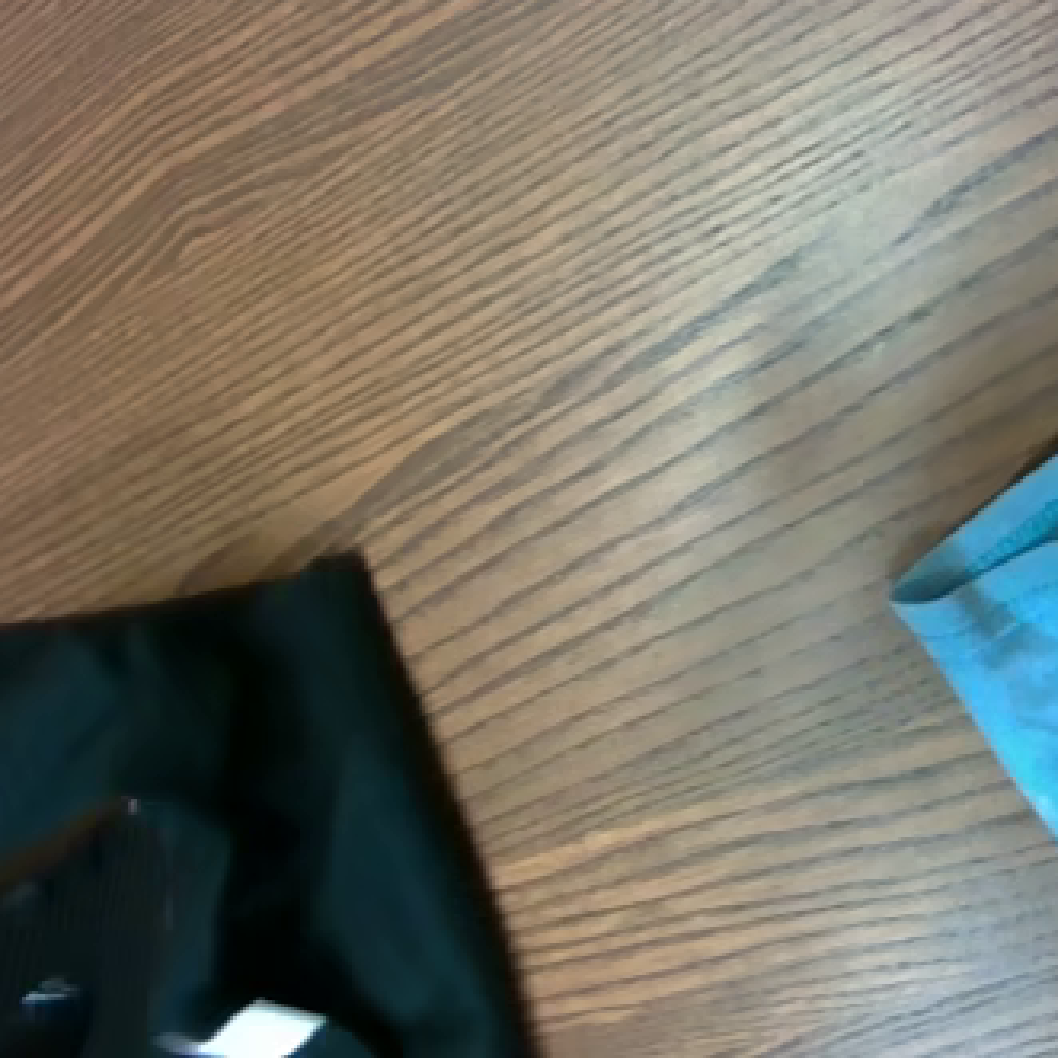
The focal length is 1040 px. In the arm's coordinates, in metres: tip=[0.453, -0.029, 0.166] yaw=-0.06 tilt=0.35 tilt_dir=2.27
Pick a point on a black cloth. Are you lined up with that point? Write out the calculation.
Black cloth: at (215, 704)
Spot straight below the gripper: (821, 500)
Offset right in the image: about -0.177 m
Offset up in the image: about -0.071 m
Image right, in the arm's axes = (cos(yaw), sin(yaw)) = (cos(-0.06), sin(-0.06)) = (0.998, -0.060)
Image up, in the arm's axes = (-sin(yaw), cos(yaw)) = (0.060, 0.998)
Move = offset right * image right + offset up * image up = -0.177 * (0.998, -0.060) + (-0.071) * (0.060, 0.998) = (-0.181, -0.060) m
Goal = tip + move = (0.453, -0.029) + (-0.181, -0.060) = (0.272, -0.089) m
Distance to move = sqrt((-0.181)^2 + (-0.060)^2) = 0.191 m
Lined up (within 0.02 m)? 0.191 >= 0.02, so no
